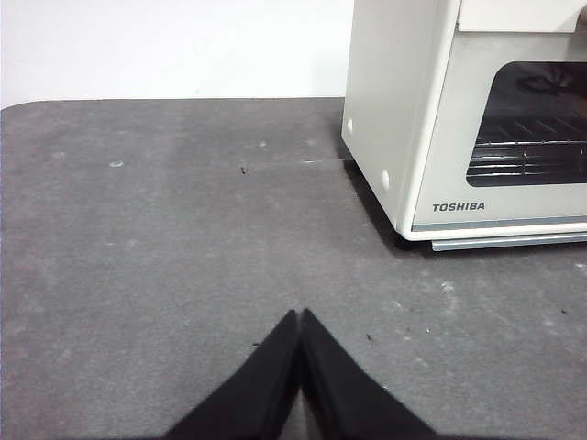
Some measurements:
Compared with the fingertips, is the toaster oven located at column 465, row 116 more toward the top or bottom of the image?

top

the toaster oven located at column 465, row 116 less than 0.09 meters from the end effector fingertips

no

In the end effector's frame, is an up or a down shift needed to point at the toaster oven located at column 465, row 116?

up

